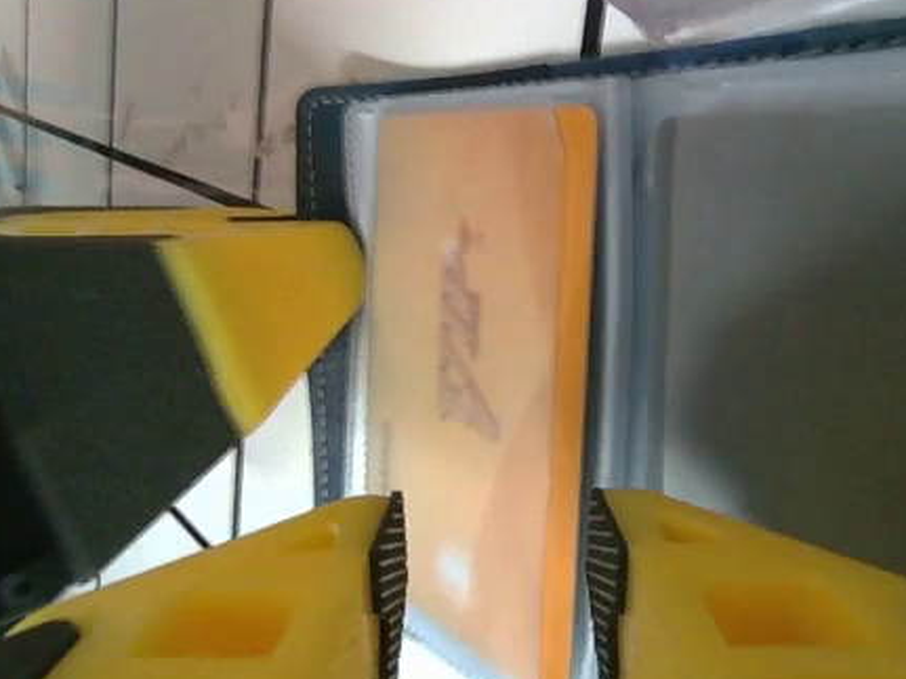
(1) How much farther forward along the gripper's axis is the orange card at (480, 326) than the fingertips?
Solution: 0.043 m
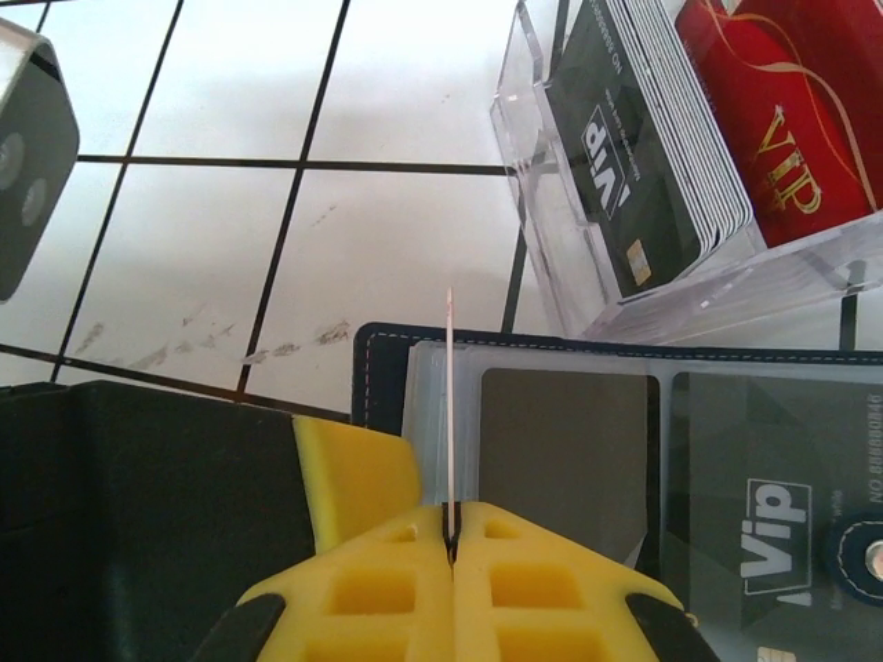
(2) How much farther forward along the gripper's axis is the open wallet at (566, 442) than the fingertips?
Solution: 0.048 m
